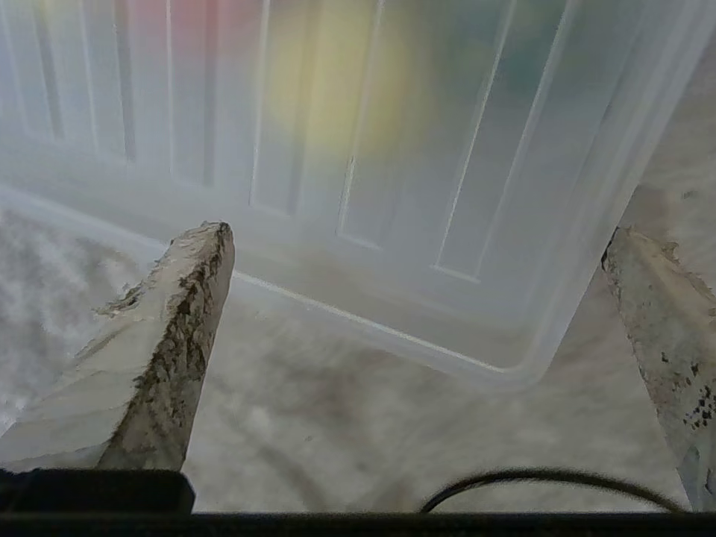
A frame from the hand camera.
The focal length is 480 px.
| straight-line distance the surface at <264, 163> to the surface at <549, 453> | 24.1 centimetres |
| the surface at <377, 476> depth from viewpoint | 35.8 centimetres |
| the surface at <382, 460> depth | 34.7 centimetres |
| the surface at <264, 163> vs the surface at <714, 140> farther | the surface at <264, 163> |
| the surface at <532, 301> to the surface at <382, 460> dist | 17.6 centimetres |
| the surface at <33, 201> depth value | 31.8 centimetres |
